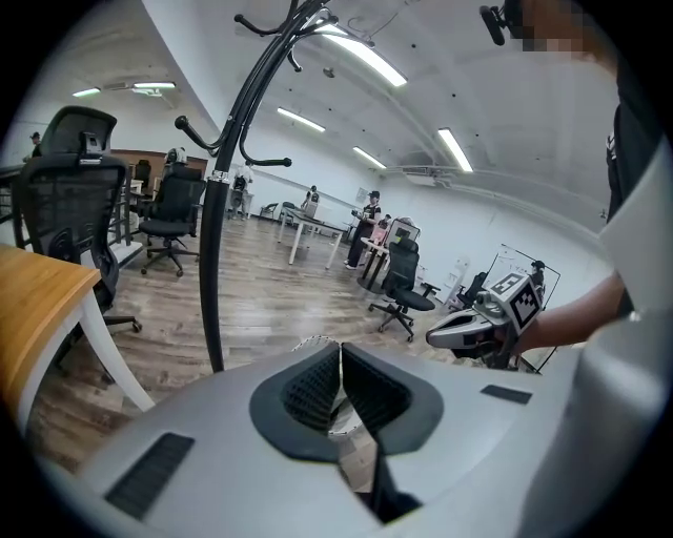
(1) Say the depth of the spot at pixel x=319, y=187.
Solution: About 4.86 metres.
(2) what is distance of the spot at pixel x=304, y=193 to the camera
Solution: About 4.82 metres.
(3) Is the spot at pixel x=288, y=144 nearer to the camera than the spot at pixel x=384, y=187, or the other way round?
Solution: The spot at pixel x=288, y=144.
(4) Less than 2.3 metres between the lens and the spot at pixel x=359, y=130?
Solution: Nope.
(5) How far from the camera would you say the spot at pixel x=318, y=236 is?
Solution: About 5.10 metres.
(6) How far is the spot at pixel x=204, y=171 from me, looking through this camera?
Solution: About 3.21 metres.
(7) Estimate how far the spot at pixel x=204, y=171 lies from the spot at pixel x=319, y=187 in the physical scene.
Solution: About 3.50 metres.
